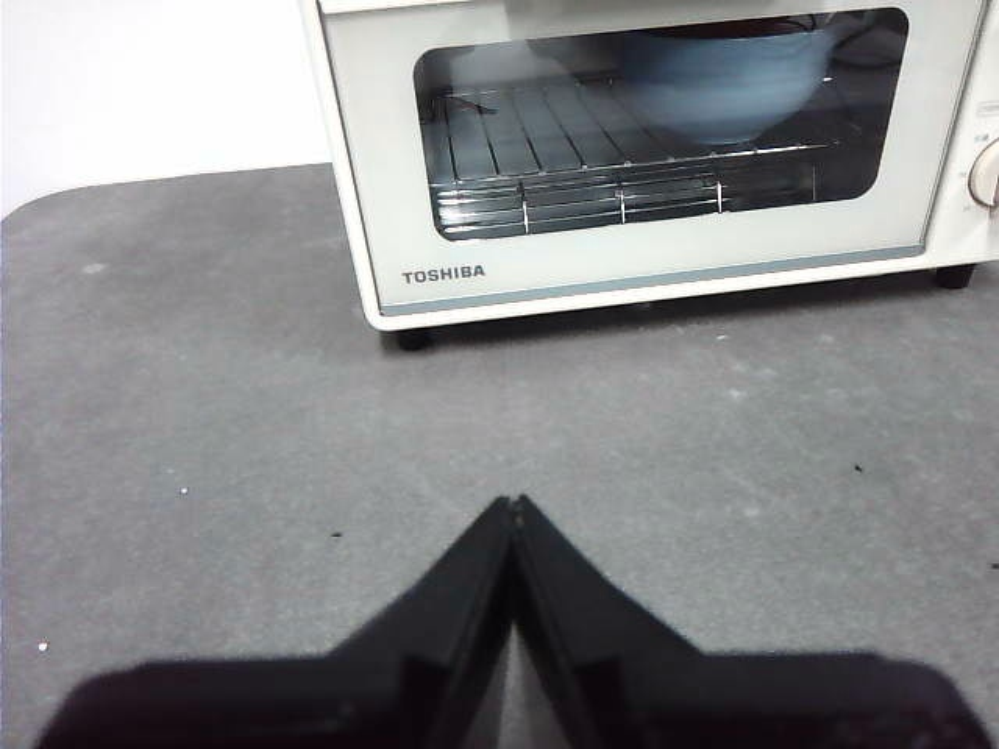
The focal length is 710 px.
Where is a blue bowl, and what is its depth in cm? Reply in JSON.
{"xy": [720, 92], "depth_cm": 32.2}
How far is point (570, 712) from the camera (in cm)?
7.5
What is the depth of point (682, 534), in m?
0.271
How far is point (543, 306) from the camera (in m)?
0.364
